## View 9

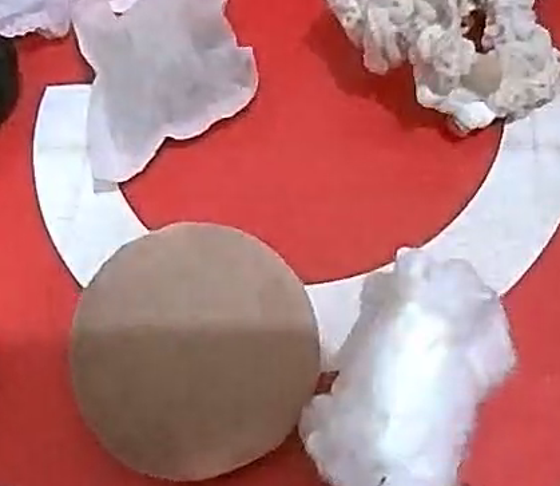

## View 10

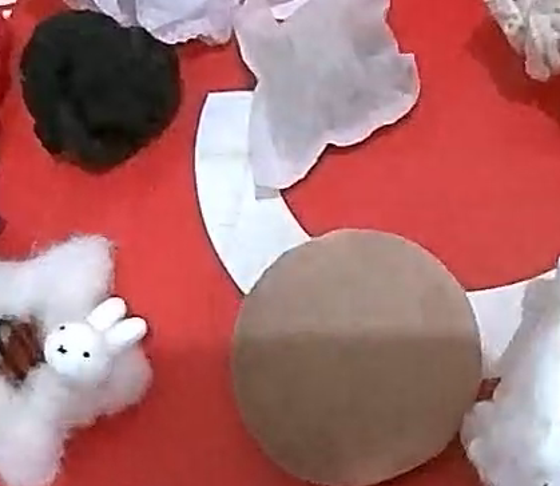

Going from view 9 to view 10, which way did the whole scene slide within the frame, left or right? right
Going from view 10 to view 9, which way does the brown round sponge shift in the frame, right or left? left
